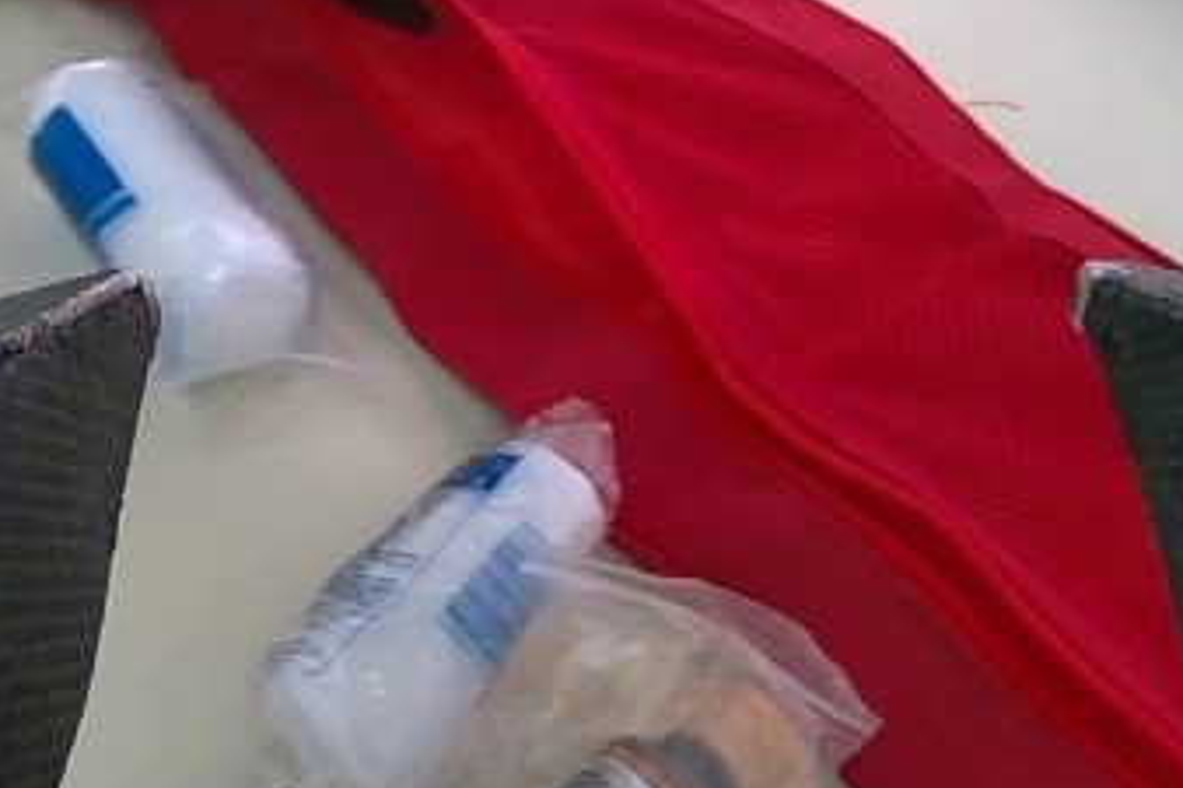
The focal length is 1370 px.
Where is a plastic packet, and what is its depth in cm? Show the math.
Pixel: (131, 169)
Edges: (112, 261), (238, 185)
Apparent size = sqrt((238 - 112)^2 + (261 - 185)^2) = 147 px
Real size ≈ 3.0 cm
Depth = focal length * real size / apparent size = 1370 * 3.0 / 147 = 28.0 cm
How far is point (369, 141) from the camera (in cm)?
31.7
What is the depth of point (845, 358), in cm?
28.4
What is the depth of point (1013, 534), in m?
0.26
